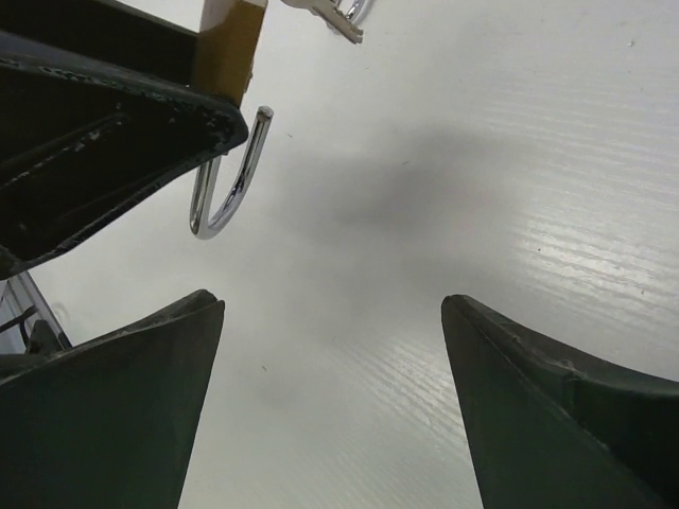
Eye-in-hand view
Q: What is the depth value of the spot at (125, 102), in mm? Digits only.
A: 116
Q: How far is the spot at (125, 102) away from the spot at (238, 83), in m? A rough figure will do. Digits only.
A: 0.03
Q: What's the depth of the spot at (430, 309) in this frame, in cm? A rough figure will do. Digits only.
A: 22
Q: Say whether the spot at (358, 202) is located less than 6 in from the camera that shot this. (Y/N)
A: N
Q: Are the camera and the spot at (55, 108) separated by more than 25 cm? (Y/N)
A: N
